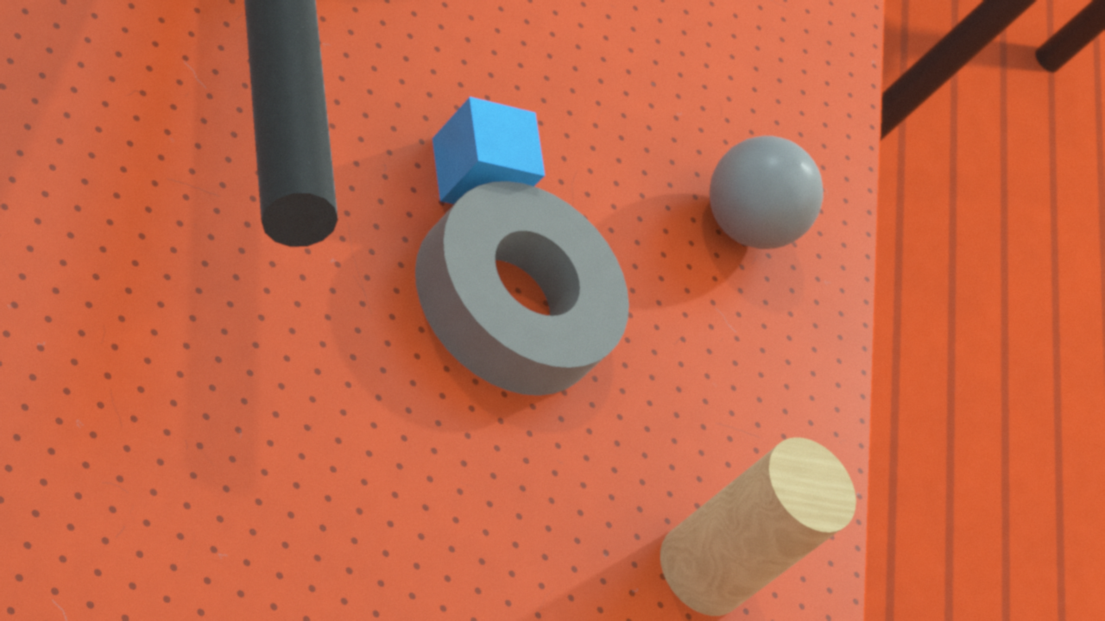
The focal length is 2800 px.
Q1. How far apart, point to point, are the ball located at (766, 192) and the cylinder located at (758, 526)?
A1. Measured in 3D, the distance from the ball located at (766, 192) to the cylinder located at (758, 526) is 14.9cm.

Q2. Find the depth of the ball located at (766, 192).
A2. The distance between the lens and the ball located at (766, 192) is 96.2cm.

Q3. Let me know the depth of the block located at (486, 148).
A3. By my estimate, the block located at (486, 148) is 91.2cm from the camera.

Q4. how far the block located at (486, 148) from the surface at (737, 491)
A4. Taking depth into account, the block located at (486, 148) and the surface at (737, 491) are 14.2cm apart.

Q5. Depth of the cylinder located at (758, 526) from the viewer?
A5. The distance from the camera to the cylinder located at (758, 526) comes out to 85.8cm.

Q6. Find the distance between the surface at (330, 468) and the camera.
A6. The depth of the surface at (330, 468) is 84.4cm.

